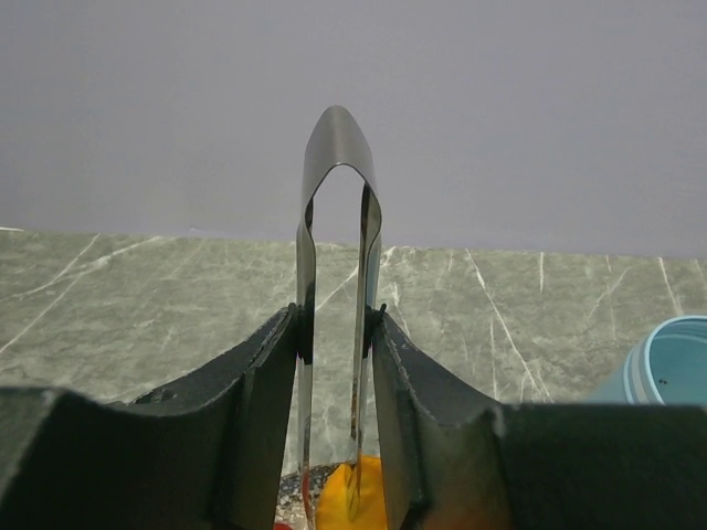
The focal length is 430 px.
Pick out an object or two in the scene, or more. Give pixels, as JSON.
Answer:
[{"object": "food", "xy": [359, 491]}]

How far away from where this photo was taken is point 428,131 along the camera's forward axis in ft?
1.346

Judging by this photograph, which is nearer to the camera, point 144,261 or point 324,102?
point 324,102

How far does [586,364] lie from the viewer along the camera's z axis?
406 mm

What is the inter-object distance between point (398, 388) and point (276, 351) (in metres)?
0.039

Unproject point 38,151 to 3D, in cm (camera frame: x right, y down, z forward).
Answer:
(-30.8, -11.4, 42.0)

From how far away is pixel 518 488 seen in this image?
0.032 meters

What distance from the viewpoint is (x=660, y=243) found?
509 mm

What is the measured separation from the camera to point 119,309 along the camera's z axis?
0.411m

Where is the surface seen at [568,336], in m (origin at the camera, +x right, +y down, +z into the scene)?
(0.216, 0.068, 0.428)

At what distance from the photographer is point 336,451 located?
1.096ft

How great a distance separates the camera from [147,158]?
42.7 cm

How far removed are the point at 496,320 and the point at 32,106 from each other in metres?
0.483

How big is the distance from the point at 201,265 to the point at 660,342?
403mm

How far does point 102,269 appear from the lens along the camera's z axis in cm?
44.3

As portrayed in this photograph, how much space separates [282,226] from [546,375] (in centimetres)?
30.8

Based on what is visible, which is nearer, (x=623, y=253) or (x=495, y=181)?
(x=495, y=181)

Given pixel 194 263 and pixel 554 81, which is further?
pixel 194 263
